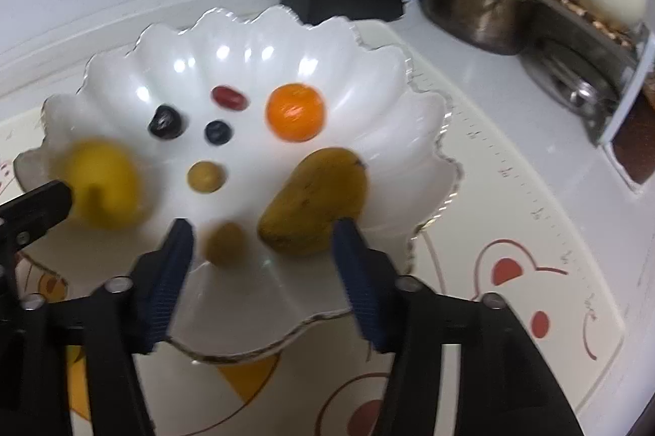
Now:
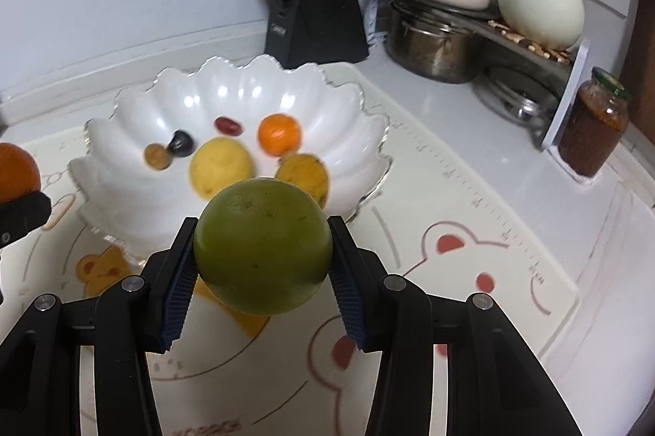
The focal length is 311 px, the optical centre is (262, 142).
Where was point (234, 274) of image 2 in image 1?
moved
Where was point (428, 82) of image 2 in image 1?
[472, 50]
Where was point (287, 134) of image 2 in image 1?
[305, 112]
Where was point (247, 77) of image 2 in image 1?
[255, 34]
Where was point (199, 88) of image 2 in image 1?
[194, 49]
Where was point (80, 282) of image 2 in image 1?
hidden
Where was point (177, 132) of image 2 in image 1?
[161, 108]
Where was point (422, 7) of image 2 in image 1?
out of view
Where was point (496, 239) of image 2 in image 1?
[555, 264]
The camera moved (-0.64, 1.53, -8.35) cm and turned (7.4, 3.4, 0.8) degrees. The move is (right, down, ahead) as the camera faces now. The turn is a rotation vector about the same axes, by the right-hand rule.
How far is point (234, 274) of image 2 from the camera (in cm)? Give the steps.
In image 1: it moved, so can't triangulate
Estimated depth ≈ 8.6 cm
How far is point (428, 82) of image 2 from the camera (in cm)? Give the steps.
In image 1: (472, 50)
Lens distortion: too large to triangulate
Estimated depth ≈ 47.1 cm
